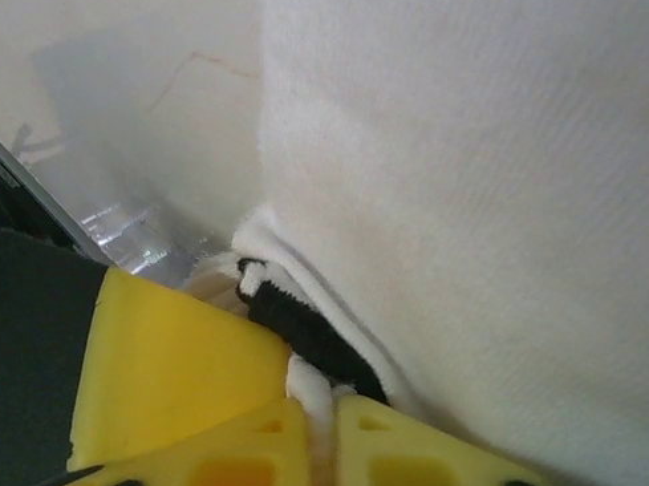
What's the depth of point 142,206 in this frame?
Answer: Approx. 17.1 centimeters.
Is point 344,215 less than 5 centimeters away from where the picture was taken? Write 1 for yes and 0 for no.
Answer: 0
Work out how far point 641,454 is from point 258,222.
Answer: Approx. 7.0 centimeters.
